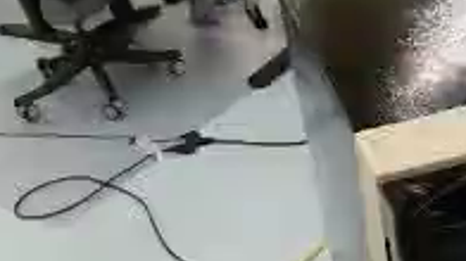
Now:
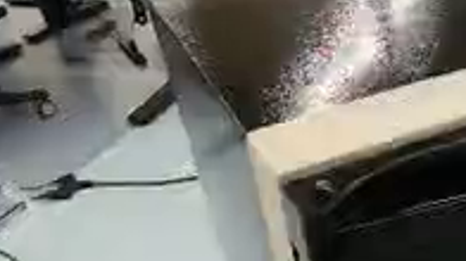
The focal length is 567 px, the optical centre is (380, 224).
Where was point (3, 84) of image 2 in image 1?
[143, 42]
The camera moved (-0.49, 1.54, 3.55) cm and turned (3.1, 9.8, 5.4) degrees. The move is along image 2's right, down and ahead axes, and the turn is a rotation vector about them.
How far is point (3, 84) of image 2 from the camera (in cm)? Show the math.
Same point in image 1: (143, 42)
Lens distortion: small
With the camera's turn undone = (143, 42) rotated by (-3.1, -9.8, -5.4) degrees = (7, 89)
Parallax in y = 89 - 84 = 5 px, too small to triangulate
Depth ≈ 239.6 cm
